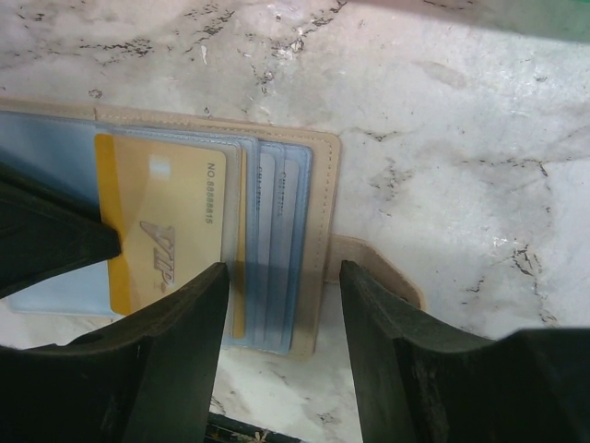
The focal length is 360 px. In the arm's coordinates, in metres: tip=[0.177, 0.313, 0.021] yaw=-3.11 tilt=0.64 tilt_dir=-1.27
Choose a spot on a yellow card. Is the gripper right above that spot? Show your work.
Yellow card: at (160, 189)
Where the gripper would land: (286, 265)
Error right in the picture ≈ -0.049 m
Error up in the picture ≈ 0.033 m
Picture right, in the arm's axes = (cos(yaw), sin(yaw)) = (cos(-3.11), sin(-3.11)) = (-1.000, -0.032)
Picture up, in the arm's axes = (-sin(yaw), cos(yaw)) = (0.032, -1.000)
Move = error right × picture right + error up × picture up = -0.049 × (-1.000, -0.032) + 0.033 × (0.032, -1.000) = (0.050, -0.031) m
Goal = tip + move = (0.177, 0.313) + (0.050, -0.031) = (0.227, 0.282) m
Distance to move = √(0.050² + (-0.031)²) = 0.059 m
Lined up (within 0.02 m)? 0.059 ≥ 0.02, so no
